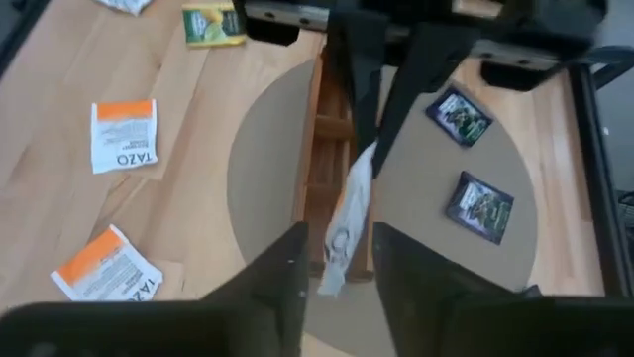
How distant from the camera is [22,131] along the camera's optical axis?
33.1 centimetres

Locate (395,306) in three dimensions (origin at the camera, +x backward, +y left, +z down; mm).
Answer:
(-90, -23, 36)

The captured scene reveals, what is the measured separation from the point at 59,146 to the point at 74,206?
0.229 ft

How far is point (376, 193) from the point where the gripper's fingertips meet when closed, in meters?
0.270

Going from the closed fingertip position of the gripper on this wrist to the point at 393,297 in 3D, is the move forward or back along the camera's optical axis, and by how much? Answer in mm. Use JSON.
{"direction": "back", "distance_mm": 18}

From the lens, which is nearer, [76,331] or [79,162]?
[76,331]

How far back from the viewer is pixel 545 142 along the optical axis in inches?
17.36

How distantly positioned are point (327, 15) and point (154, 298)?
285mm

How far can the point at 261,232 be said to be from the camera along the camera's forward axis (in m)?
0.336

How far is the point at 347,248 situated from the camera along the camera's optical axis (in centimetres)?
14.0

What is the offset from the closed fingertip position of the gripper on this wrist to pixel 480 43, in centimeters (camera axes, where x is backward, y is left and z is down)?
(-6.0, -7.8, -9.1)

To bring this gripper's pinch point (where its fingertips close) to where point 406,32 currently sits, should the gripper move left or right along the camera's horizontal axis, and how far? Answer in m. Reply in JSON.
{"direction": "right", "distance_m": 0.038}

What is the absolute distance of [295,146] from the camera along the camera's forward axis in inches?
14.79

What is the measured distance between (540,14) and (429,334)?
156 mm

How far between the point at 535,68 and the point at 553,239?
1.001 feet

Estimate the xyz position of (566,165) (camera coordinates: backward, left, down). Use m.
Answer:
(-0.433, -0.343, -0.021)

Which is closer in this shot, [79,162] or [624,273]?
[79,162]

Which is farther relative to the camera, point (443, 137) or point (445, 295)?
point (443, 137)

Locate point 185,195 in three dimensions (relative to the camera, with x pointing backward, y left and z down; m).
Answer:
(-0.336, 0.135, 0.016)

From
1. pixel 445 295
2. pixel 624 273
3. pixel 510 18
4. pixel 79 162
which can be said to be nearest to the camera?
pixel 445 295

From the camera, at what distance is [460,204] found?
376mm

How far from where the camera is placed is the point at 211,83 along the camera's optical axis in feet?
1.265

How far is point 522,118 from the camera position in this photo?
44.9 cm

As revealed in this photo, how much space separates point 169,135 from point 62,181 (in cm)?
11.2

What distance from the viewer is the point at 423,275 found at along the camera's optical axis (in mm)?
73

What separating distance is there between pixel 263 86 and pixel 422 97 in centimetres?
21.2

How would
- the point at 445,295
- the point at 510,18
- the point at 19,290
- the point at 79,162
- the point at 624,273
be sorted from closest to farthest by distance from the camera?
the point at 445,295, the point at 510,18, the point at 19,290, the point at 79,162, the point at 624,273
